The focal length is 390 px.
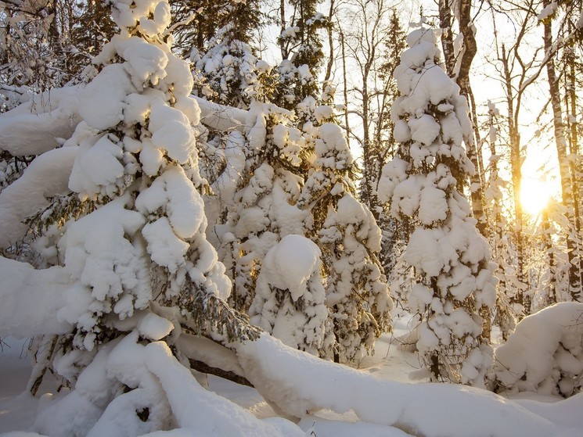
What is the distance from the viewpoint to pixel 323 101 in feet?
40.2

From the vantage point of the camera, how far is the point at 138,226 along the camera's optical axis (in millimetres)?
4397

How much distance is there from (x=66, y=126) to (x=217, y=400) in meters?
4.99

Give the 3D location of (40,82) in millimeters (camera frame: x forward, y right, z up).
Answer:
(4899, -3163, 1715)

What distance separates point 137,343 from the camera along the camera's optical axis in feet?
14.0

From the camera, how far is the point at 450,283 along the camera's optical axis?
7.62 m

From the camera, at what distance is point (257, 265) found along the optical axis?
1009 cm

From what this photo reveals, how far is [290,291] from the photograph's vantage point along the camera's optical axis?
8.19m

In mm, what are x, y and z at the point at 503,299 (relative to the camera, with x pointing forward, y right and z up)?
(8395, 4571, -1754)

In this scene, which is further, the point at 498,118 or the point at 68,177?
the point at 498,118

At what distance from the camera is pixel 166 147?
4.35m

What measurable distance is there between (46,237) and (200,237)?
272 centimetres

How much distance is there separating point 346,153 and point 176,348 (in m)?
6.40

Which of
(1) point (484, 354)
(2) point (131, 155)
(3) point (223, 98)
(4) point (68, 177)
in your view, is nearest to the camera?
(2) point (131, 155)

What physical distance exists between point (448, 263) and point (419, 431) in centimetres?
416

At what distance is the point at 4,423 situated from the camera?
437 cm

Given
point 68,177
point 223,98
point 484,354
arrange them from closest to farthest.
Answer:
point 68,177, point 484,354, point 223,98

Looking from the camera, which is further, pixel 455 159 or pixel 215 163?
pixel 455 159

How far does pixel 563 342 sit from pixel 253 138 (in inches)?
291

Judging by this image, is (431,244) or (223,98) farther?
(223,98)

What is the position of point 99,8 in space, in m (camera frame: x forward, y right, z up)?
(5.37, -2.65, 2.90)

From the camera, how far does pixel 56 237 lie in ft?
19.0

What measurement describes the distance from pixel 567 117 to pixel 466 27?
330 inches
